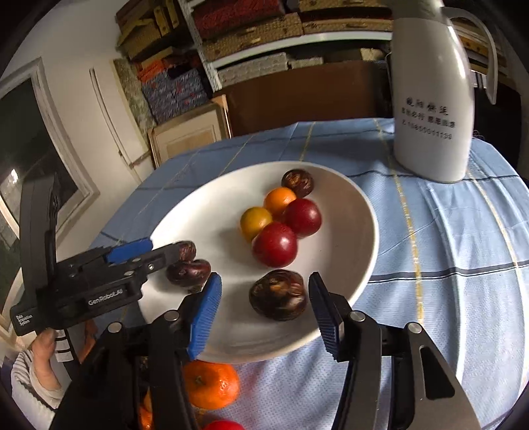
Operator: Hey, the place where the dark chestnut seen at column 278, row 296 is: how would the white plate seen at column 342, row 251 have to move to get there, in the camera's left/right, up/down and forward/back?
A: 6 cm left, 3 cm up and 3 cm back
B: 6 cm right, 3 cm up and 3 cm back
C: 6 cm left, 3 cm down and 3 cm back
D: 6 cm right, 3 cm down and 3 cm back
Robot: C
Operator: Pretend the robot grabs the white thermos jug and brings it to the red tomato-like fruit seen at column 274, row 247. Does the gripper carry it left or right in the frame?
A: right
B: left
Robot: B
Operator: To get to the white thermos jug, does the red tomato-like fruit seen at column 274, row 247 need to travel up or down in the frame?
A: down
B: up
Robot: B
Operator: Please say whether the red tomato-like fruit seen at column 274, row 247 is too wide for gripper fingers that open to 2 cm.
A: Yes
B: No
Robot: A
